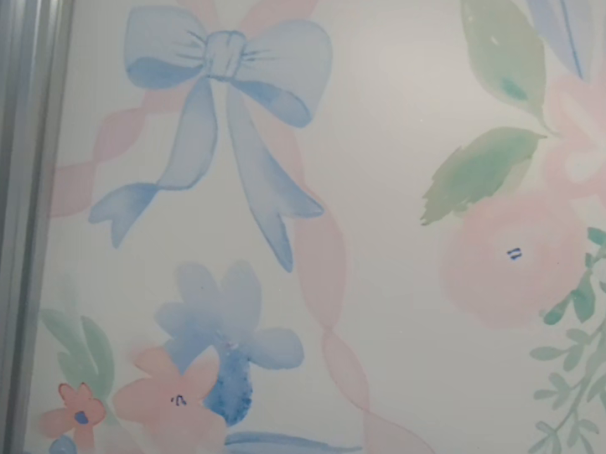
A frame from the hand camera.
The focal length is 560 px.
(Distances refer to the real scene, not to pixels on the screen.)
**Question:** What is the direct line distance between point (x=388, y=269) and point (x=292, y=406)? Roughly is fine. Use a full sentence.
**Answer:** The 3D distance between point (x=388, y=269) and point (x=292, y=406) comes to 0.12 metres.

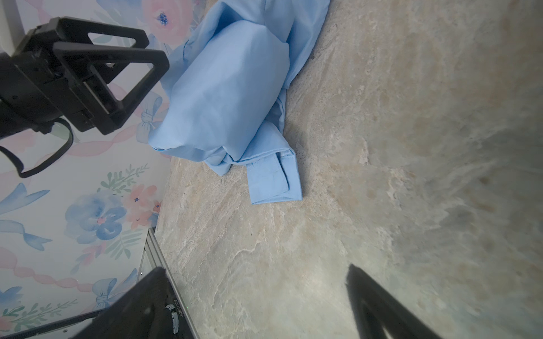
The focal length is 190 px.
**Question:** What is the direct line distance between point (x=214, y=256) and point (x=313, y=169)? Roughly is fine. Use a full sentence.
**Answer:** The 3D distance between point (x=214, y=256) and point (x=313, y=169) comes to 0.24 metres.

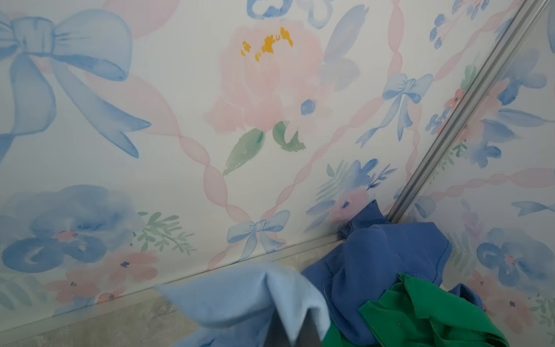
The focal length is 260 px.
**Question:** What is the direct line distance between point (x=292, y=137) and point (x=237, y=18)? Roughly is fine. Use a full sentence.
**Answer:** The 3D distance between point (x=292, y=137) and point (x=237, y=18) comes to 0.20 metres.

